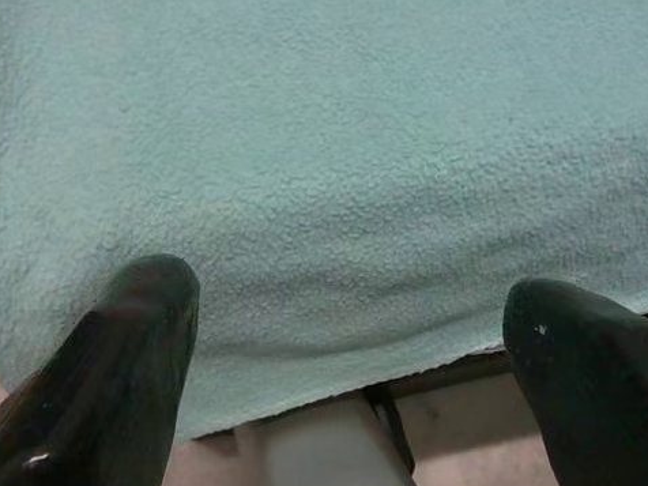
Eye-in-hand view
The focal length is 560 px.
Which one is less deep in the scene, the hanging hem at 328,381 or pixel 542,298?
pixel 542,298
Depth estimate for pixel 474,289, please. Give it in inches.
7.2
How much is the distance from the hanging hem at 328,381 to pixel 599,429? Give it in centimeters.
14.0
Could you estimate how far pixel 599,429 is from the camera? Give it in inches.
2.8
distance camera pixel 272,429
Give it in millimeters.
231
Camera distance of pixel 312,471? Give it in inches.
8.2
